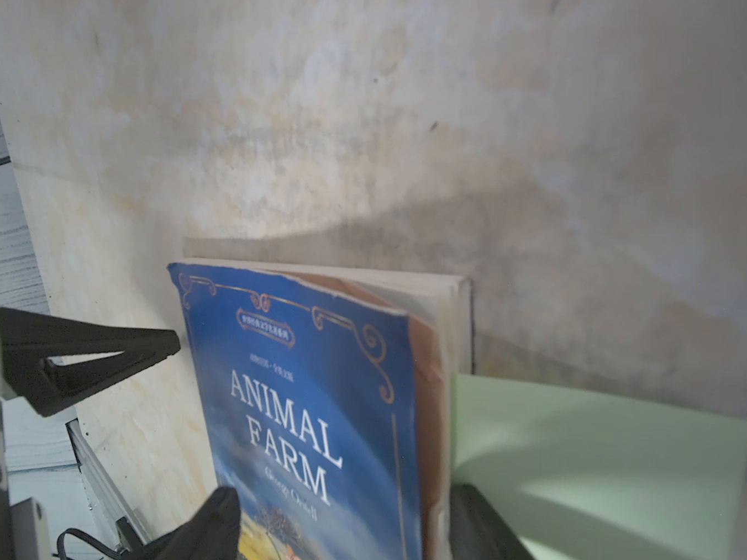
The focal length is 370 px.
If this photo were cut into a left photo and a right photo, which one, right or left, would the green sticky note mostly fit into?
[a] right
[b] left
a
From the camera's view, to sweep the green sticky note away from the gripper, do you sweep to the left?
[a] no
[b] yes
a
